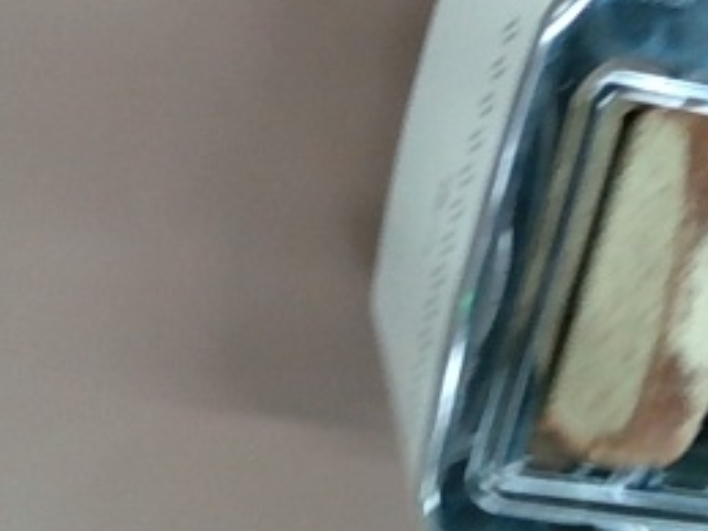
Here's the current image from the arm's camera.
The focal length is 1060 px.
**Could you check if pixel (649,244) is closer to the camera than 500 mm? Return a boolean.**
True

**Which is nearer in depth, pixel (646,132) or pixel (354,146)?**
Pixel (646,132)

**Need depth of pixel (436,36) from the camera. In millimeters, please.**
About 460 mm

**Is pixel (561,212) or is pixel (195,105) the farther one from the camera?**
Pixel (195,105)

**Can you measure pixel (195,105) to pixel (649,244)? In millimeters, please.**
About 249 mm

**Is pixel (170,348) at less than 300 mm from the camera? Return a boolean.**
False

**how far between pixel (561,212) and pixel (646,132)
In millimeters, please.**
About 36 mm

